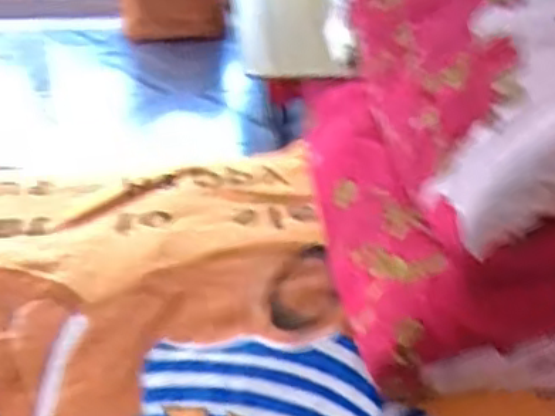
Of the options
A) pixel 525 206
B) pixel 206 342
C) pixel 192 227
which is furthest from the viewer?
pixel 192 227

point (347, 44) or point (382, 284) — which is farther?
point (347, 44)

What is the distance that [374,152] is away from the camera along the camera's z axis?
1.384 metres

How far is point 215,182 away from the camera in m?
1.614

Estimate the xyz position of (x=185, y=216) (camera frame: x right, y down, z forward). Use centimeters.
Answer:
(-16.6, 1.6, 153.2)

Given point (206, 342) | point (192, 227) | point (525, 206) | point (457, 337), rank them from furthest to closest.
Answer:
1. point (192, 227)
2. point (206, 342)
3. point (457, 337)
4. point (525, 206)

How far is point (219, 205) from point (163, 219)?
10.6cm

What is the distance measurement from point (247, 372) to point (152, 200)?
431 mm

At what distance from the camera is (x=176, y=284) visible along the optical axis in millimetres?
1407

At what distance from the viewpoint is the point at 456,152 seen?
1.154 meters

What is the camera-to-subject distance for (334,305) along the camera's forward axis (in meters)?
1.308

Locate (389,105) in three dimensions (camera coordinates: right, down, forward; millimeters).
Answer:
(185, -168, 1370)

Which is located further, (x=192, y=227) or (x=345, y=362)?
(x=192, y=227)

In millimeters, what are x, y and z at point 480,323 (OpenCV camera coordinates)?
(288, 163, 1168)

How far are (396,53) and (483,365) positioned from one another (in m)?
0.511

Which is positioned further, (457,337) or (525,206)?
(457,337)

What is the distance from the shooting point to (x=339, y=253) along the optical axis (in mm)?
1307

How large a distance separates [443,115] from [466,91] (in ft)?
0.152

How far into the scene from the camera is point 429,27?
1253 millimetres

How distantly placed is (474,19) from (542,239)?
1.094 feet

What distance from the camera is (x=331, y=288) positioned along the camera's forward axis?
135.5cm

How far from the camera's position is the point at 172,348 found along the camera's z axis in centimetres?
130.7

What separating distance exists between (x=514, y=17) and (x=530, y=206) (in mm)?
310
